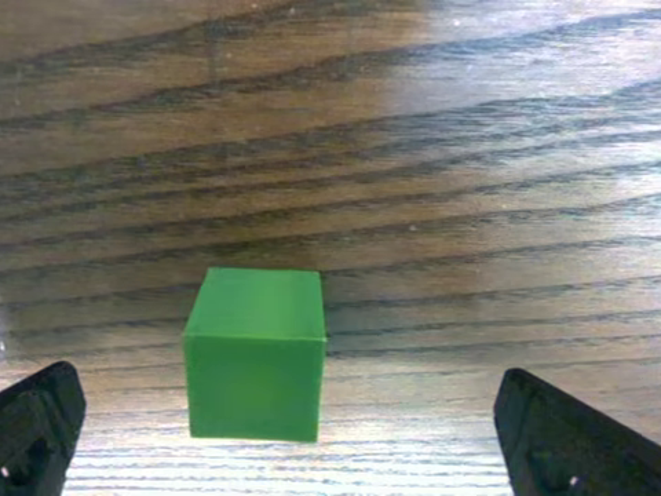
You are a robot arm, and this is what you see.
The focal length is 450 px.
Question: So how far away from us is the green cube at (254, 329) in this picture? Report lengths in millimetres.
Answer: 83 mm

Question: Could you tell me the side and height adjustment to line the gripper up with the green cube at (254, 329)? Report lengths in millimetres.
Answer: 6 mm to the left and 22 mm up

